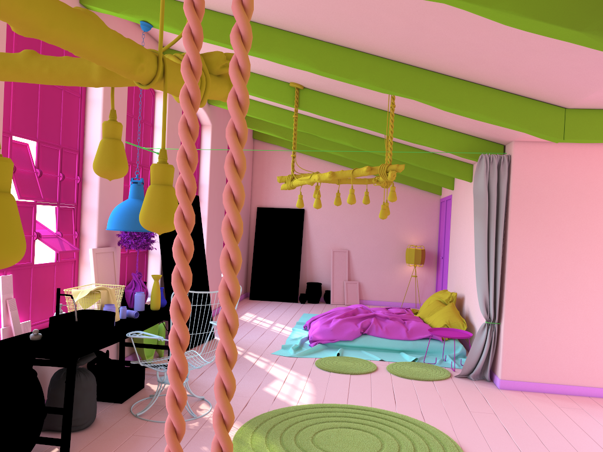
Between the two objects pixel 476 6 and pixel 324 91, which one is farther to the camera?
pixel 324 91

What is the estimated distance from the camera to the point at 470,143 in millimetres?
6514

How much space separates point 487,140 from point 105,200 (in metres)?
4.59

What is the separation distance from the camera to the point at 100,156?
1.53m

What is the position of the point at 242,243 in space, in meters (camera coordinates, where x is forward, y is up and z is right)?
(12.09, -0.28, -1.36)

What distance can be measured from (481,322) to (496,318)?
3.65ft

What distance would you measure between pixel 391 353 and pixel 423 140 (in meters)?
3.14

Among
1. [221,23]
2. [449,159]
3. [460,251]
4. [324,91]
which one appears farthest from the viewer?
[460,251]

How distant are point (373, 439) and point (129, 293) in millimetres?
3028

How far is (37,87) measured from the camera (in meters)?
4.79

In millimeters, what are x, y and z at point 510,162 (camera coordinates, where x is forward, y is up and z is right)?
(6193, 822, 2483)

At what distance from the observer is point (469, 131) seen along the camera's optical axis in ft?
20.8

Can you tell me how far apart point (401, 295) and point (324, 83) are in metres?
7.15

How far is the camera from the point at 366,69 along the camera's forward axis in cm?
466

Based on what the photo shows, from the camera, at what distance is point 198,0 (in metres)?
0.34

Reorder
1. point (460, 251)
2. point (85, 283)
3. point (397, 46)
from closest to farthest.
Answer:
point (397, 46) → point (85, 283) → point (460, 251)

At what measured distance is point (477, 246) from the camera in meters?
6.34

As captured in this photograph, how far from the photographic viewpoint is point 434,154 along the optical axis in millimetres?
8521

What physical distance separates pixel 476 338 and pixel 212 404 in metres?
3.30

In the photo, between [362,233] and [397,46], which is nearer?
[397,46]

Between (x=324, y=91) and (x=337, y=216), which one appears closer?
(x=324, y=91)

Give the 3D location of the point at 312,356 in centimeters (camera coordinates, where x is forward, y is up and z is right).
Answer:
(727, -173, 15)

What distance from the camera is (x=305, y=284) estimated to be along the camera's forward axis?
12530 mm
